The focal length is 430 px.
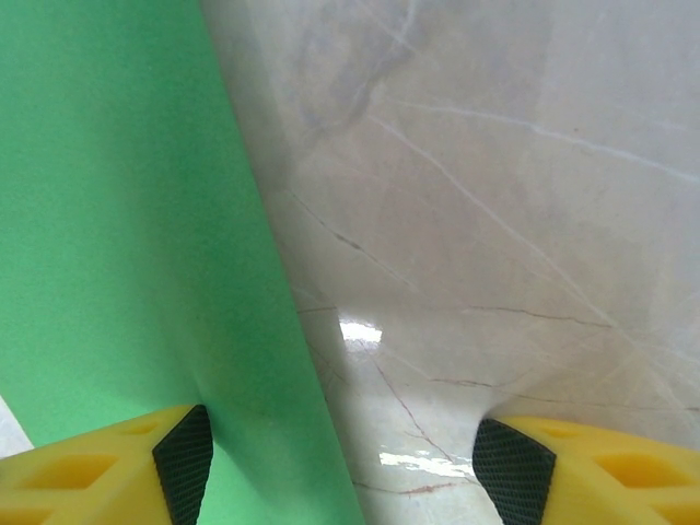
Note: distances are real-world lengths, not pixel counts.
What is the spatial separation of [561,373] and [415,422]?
0.094ft

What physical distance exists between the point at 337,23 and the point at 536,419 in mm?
75

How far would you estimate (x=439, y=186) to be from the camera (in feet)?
0.212

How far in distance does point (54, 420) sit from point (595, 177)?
124mm

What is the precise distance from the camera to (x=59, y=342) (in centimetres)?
9.1

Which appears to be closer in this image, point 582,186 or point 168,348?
point 582,186

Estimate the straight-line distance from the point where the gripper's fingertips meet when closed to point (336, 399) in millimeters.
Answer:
11

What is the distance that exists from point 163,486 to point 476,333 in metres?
0.060

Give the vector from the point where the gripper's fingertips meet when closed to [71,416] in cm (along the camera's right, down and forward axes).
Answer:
(-6.6, 0.1, 0.7)

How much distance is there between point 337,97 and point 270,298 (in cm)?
3.4

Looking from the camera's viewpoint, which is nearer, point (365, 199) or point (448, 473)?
point (365, 199)

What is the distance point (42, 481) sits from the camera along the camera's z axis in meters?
0.065

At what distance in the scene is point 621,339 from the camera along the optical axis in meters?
0.070

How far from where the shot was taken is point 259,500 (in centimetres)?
9.5

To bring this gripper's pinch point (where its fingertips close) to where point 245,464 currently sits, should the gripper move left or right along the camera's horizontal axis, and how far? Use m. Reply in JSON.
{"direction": "left", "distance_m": 0.022}

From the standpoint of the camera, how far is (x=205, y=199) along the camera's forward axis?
0.068 meters

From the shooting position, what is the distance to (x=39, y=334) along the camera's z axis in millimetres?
91

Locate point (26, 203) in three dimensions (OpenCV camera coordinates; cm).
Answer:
(-5.8, -1.1, 7.8)

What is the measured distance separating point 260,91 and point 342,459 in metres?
0.074

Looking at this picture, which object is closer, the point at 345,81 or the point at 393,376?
the point at 345,81

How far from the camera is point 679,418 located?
0.243 feet

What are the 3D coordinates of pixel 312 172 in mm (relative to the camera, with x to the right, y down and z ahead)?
(-5, -14, 67)

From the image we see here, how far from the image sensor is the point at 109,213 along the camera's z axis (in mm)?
74

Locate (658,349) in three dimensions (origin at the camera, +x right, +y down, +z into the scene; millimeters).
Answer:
(51, 14, 69)
